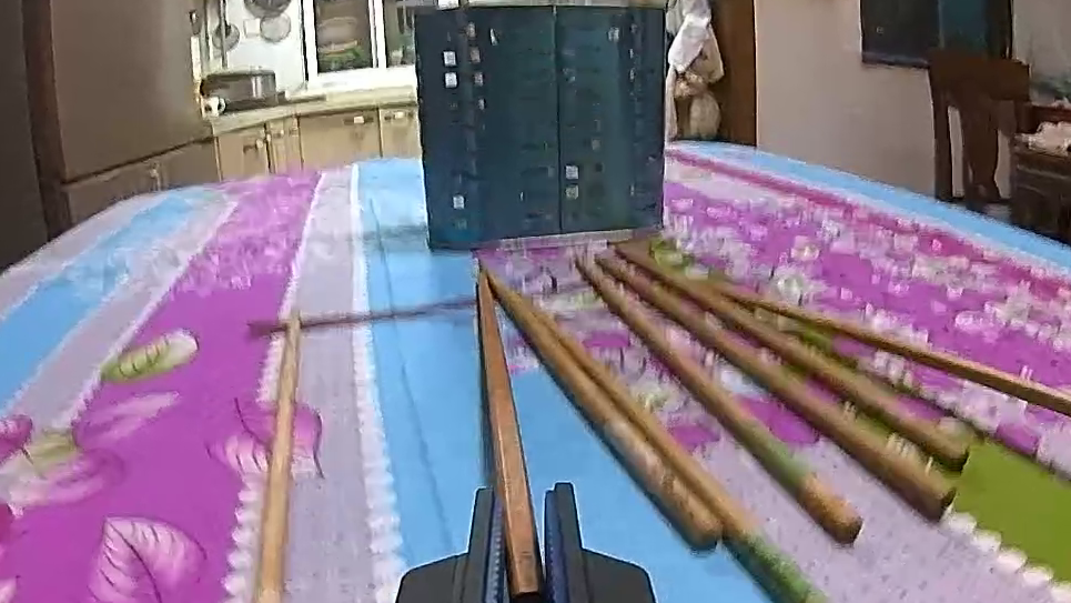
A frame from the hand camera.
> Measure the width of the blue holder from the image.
0.140 m
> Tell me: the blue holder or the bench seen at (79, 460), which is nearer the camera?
the bench
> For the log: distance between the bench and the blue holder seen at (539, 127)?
0.281 m
